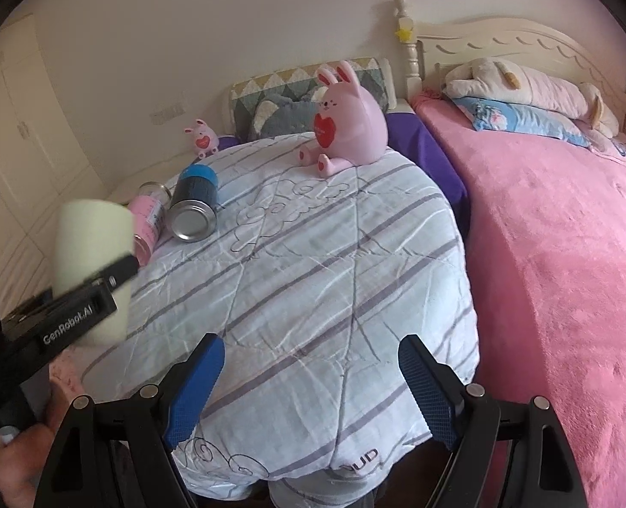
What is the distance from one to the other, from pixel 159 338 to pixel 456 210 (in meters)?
0.596

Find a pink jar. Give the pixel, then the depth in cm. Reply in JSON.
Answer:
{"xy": [146, 220], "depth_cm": 29.8}

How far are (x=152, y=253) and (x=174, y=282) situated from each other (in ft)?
0.245

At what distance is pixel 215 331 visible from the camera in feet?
0.681

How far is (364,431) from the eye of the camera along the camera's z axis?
0.471 feet

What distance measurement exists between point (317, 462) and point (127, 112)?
1.866m

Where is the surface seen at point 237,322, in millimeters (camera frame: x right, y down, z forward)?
(-64, 57, 209)

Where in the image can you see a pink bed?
(571, 254)

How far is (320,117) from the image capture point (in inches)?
13.07

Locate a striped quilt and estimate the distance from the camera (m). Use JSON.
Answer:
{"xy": [336, 254], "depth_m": 0.239}

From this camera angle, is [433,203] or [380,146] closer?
[433,203]

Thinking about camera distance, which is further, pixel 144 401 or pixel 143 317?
pixel 143 317

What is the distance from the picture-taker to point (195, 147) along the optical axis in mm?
916

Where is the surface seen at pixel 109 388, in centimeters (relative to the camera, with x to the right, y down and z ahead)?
(-20.7, 13.3, 18.0)

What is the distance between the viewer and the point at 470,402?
0.062 meters

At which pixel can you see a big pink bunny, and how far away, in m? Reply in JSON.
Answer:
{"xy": [349, 118], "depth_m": 0.303}

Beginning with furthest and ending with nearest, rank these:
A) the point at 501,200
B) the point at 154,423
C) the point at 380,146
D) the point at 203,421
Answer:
the point at 501,200, the point at 380,146, the point at 203,421, the point at 154,423

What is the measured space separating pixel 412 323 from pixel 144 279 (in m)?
0.304

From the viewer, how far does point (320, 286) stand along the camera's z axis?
21.7 cm

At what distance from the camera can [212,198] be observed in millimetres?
311

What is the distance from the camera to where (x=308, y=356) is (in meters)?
0.176
